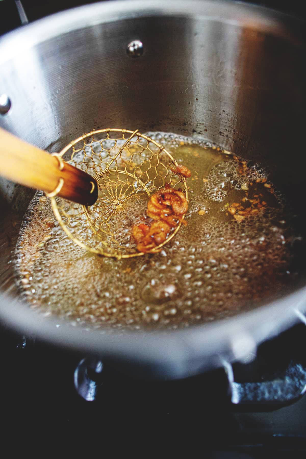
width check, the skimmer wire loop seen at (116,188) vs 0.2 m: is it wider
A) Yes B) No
B)
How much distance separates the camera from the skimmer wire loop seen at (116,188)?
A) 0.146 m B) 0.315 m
B)
